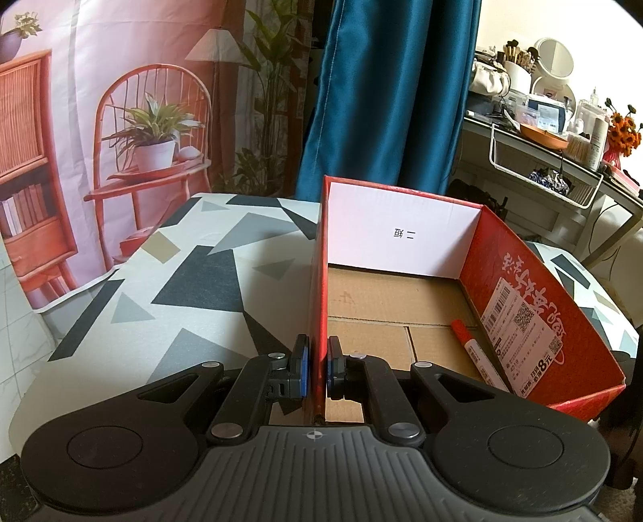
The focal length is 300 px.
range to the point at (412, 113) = 67.2 centimetres
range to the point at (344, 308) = 30.5 centimetres
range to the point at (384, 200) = 31.2 centimetres
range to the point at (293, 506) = 4.0 centimetres
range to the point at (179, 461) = 4.7 centimetres
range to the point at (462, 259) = 34.9 centimetres
